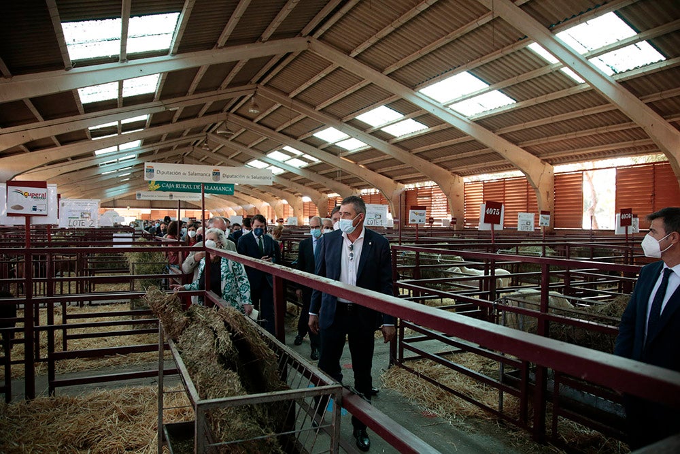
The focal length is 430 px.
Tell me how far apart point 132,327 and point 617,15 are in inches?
489

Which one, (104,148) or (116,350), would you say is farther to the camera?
(104,148)

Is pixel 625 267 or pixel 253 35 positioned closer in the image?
pixel 625 267

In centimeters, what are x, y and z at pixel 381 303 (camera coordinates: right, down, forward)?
(16, 29, 165)

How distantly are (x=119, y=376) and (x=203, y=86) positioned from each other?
50.7 feet

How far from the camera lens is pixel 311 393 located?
1.75m

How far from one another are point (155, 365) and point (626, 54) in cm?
1300

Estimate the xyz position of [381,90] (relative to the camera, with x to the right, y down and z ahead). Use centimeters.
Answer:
(162, -536, 1703)

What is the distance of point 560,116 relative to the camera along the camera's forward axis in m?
15.1

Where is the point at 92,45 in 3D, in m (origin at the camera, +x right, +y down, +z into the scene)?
(-6.32, -4.63, 11.02)

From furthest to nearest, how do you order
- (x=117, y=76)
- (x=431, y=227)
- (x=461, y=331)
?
(x=431, y=227), (x=117, y=76), (x=461, y=331)

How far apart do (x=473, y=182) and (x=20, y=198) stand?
21.4 m

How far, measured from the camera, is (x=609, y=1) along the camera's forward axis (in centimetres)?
960

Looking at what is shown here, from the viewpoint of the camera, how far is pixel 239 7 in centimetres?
1110

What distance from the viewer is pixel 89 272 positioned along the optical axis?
12.0m

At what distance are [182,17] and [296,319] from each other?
26.2ft

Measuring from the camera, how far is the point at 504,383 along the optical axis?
436 centimetres

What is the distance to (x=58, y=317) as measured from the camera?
8.48 metres

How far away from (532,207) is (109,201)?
180ft

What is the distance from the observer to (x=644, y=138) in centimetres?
1504

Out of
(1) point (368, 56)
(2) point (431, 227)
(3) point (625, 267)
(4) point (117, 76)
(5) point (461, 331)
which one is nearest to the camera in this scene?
(5) point (461, 331)

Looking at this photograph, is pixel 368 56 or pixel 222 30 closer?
pixel 222 30

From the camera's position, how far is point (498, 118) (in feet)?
54.1
